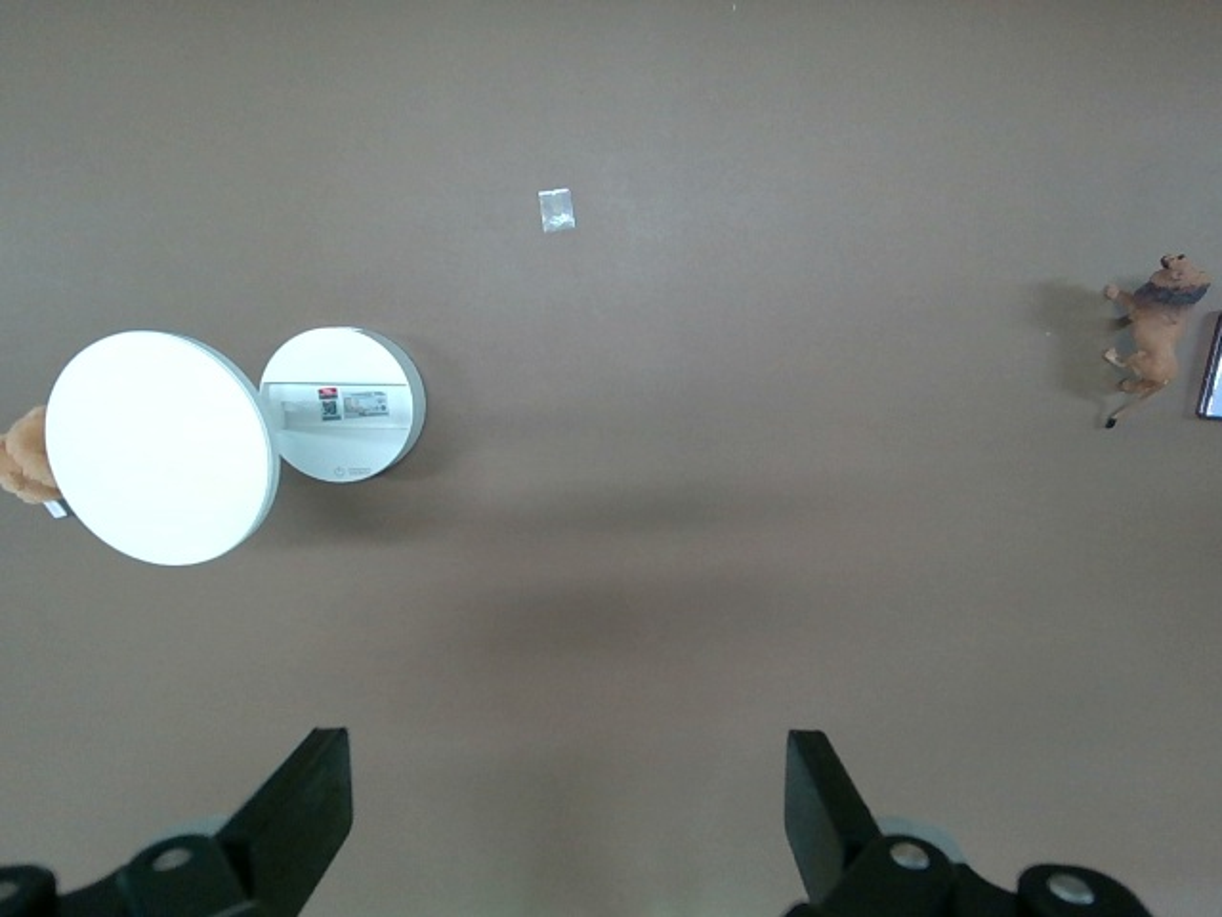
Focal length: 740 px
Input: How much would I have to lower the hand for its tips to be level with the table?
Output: 0.44 meters
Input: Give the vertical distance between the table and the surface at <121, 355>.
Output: 0.24 meters
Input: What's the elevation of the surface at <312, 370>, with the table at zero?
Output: 0.03 meters
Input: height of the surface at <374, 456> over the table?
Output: 0.03 meters
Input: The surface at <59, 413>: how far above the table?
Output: 0.23 meters
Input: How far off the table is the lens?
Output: 0.59 meters
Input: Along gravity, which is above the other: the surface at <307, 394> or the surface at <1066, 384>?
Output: the surface at <307, 394>
